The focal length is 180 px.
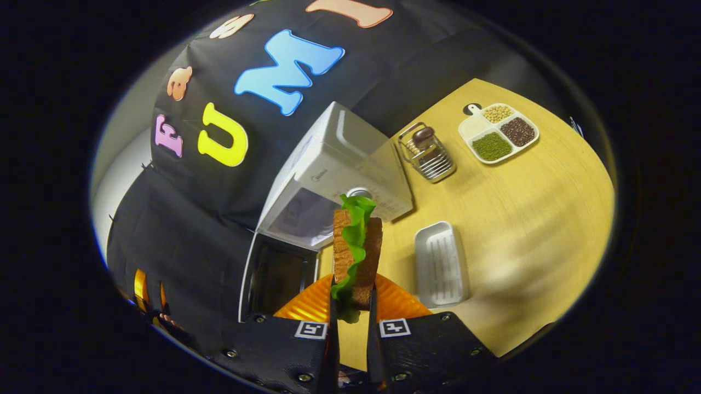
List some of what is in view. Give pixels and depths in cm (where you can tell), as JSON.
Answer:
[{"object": "open door", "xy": [276, 277]}, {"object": "table", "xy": [536, 219]}, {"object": "wire rack", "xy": [430, 153]}, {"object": "white ribbed tray", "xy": [441, 262], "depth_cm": 26.2}, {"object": "microwave", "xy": [342, 163], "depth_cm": 25.1}]

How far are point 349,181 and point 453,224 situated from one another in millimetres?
210

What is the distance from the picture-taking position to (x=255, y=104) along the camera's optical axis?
476 millimetres

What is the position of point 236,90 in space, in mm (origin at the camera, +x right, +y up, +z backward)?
(-425, 464, -412)

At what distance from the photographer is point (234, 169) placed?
2.282ft

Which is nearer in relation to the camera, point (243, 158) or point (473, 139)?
point (473, 139)

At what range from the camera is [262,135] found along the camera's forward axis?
58.4 cm

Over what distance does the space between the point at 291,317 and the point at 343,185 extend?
0.239 meters

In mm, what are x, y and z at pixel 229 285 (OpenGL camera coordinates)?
(-853, -671, -863)

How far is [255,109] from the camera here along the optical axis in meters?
0.492

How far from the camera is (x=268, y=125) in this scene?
1.817 feet

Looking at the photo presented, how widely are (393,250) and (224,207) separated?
91.6cm

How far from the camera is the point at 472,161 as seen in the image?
0.295m

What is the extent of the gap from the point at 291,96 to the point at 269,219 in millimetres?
464

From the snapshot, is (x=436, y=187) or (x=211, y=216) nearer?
(x=436, y=187)

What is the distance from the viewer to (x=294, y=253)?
55.1 centimetres

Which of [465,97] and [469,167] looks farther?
[465,97]

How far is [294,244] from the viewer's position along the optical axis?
55.6cm
